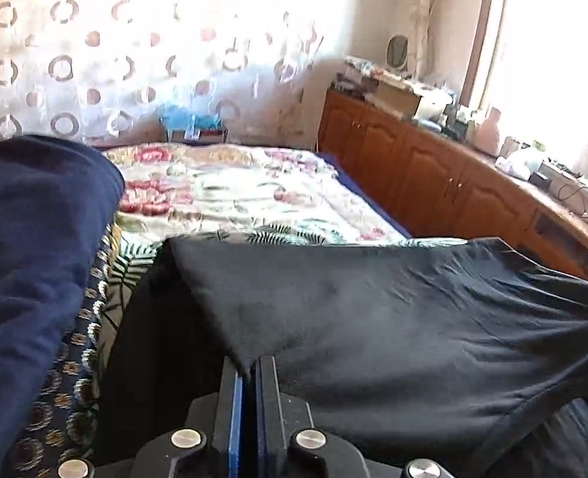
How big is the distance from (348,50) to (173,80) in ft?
3.571

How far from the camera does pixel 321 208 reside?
3.657ft

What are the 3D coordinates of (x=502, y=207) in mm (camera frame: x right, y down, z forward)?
(845, -145, 1302)

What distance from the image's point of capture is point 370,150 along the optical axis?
1936mm

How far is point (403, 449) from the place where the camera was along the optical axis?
0.132 meters

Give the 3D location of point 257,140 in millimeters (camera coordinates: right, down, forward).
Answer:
(-209, -592, 2132)

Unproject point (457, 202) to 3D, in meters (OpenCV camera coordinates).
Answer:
(0.724, -0.171, 1.492)

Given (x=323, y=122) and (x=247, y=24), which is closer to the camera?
(x=247, y=24)

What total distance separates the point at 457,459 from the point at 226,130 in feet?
6.170

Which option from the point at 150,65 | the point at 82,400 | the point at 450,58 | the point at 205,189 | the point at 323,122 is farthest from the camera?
the point at 323,122

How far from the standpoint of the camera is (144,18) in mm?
1485

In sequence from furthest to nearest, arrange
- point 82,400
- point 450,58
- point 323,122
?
point 323,122, point 450,58, point 82,400

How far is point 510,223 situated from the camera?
127.3 cm

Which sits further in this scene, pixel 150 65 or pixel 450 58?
pixel 450 58

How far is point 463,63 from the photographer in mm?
1788

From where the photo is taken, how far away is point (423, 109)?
1.680 metres

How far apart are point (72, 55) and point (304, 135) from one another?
143.8cm

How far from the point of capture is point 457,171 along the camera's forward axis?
1.484 m

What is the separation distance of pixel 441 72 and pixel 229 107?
129.1 centimetres

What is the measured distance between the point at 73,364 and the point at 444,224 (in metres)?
1.630

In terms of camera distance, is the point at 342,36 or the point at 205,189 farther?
the point at 342,36

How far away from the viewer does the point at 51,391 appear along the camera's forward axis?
0.406 ft

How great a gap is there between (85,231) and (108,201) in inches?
1.42
